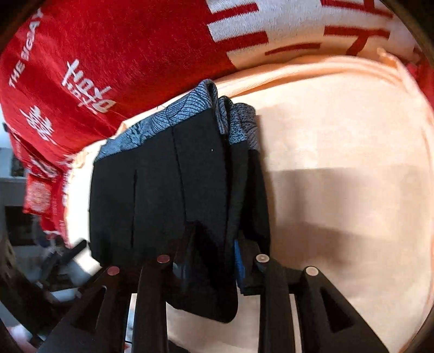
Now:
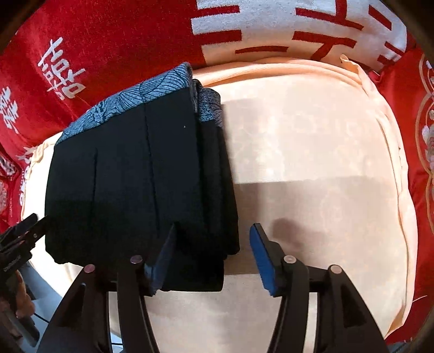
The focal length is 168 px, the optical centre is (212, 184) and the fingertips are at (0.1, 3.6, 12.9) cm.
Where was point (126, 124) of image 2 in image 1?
[158, 145]
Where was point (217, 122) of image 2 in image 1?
[250, 143]
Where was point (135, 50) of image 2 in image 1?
[156, 65]
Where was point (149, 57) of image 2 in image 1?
[172, 70]
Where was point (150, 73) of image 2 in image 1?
[177, 87]
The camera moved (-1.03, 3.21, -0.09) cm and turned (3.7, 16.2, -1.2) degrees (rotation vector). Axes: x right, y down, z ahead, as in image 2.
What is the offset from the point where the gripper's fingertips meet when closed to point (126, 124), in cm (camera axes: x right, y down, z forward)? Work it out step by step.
In image 1: (158, 145)
Lens distortion: too large to triangulate
Estimated depth ≈ 13.7 cm
Right of the camera ≈ -8.1 cm
Down from the camera ≈ -5.7 cm
Offset = (right, down, depth) − fingertips = (-8.1, -5.7, 13.7) − (0.1, 3.6, 12.9) = (-8.2, -9.3, 0.8) cm
Would closing now pinch that exact spot? no
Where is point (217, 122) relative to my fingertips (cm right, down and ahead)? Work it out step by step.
In image 1: (250, 143)
Lens distortion: too large to triangulate
Estimated depth ≈ 13.7 cm
Right of the camera ≈ 0.4 cm
Down from the camera ≈ -5.4 cm
Offset = (right, down, depth) − fingertips = (0.4, -5.4, 13.7) − (0.1, 3.6, 12.9) = (0.3, -9.0, 0.8) cm
Would closing now pinch that exact spot? no
